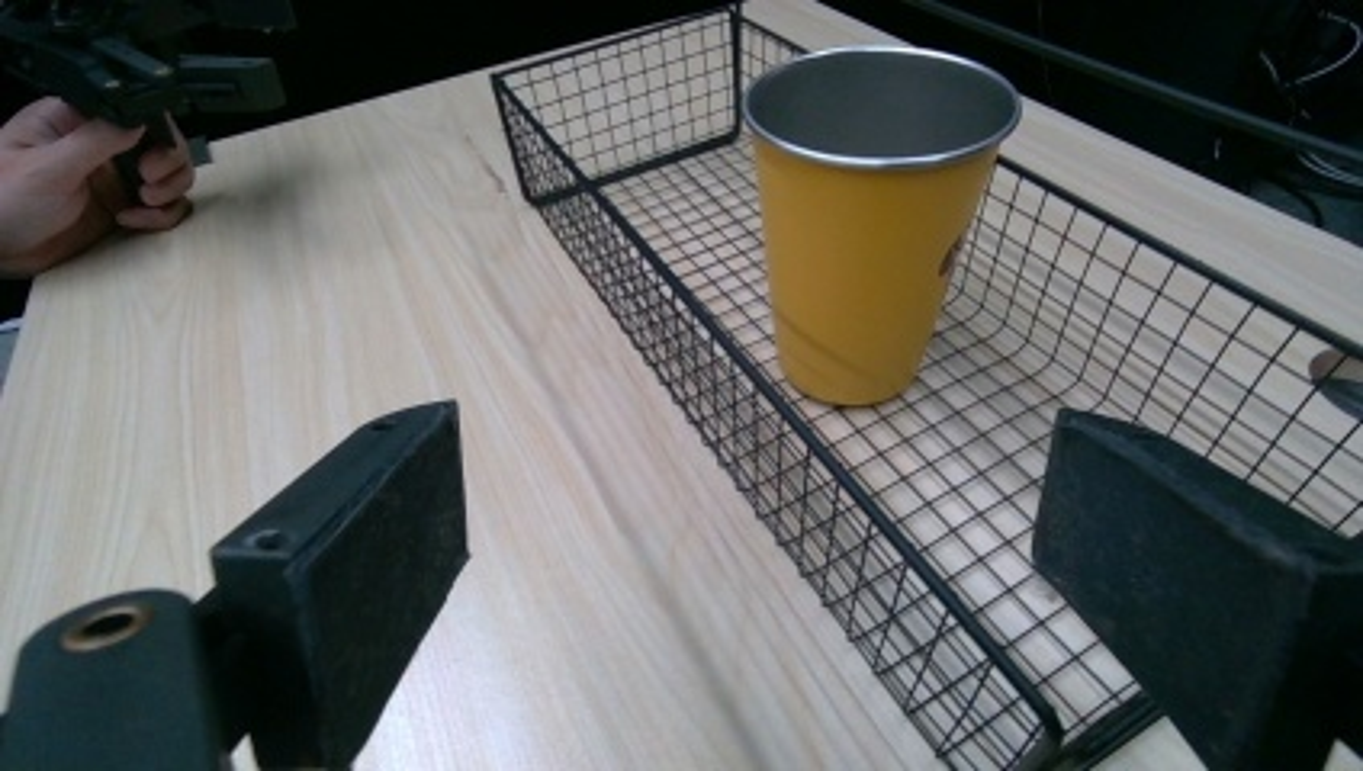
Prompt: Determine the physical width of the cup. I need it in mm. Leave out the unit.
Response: 67

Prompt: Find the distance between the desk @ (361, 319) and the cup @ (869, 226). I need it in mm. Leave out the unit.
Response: 258

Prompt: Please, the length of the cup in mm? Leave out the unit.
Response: 121

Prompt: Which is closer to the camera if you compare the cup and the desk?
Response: cup

